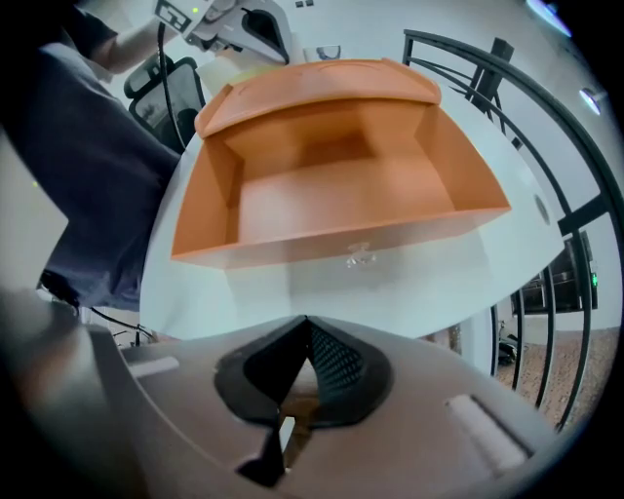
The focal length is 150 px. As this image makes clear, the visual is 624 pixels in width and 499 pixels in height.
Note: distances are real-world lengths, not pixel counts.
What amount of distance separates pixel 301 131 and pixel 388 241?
0.143 m

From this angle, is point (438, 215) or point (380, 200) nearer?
point (438, 215)

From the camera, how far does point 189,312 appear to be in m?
0.128

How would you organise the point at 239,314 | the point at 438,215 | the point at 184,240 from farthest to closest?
1. the point at 239,314
2. the point at 184,240
3. the point at 438,215

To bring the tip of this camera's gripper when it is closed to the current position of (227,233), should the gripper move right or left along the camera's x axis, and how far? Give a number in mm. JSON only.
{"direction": "left", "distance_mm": 79}

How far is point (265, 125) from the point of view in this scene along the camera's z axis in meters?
0.123

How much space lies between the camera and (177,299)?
0.135 meters

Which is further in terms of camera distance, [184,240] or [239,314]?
[239,314]

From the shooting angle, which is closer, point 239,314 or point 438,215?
point 438,215

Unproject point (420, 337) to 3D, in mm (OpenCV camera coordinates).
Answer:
(91, 77, 93)

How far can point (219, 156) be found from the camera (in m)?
0.132

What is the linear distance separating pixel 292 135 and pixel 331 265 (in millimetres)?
145

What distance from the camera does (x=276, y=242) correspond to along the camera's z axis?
0.074m

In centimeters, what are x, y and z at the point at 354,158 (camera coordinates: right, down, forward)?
(4.7, -9.3, 14.1)

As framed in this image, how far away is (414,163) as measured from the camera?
130 mm

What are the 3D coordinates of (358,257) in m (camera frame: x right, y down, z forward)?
(0.040, 0.011, 0.119)

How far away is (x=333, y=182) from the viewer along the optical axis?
0.137m

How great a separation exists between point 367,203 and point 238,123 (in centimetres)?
15.1

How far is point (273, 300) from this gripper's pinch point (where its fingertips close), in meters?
0.029

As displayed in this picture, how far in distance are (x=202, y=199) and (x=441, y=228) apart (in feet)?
0.623

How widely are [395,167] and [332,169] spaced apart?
0.220 feet

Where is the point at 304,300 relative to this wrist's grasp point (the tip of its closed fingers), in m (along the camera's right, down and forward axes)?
(0.002, -0.007, 0.010)

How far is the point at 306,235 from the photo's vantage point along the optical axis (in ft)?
0.229

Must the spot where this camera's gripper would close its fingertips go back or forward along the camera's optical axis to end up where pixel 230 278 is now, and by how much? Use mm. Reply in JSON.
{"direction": "forward", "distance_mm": 25}

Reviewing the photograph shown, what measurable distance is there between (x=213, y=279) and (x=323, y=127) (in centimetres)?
19.8

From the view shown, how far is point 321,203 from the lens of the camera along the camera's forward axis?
133mm

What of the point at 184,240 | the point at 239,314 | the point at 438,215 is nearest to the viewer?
the point at 438,215
